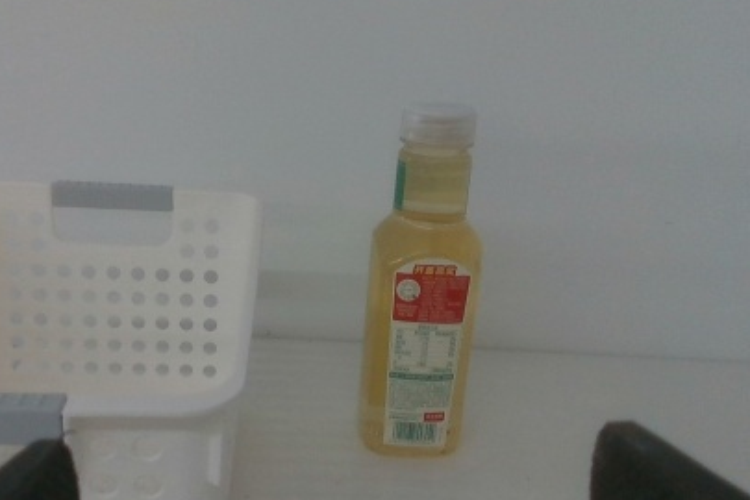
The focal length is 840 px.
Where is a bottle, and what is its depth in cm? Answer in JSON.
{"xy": [426, 247], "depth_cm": 43.3}
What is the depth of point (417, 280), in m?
0.437
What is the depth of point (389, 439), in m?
0.492
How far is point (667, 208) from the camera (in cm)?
61.1
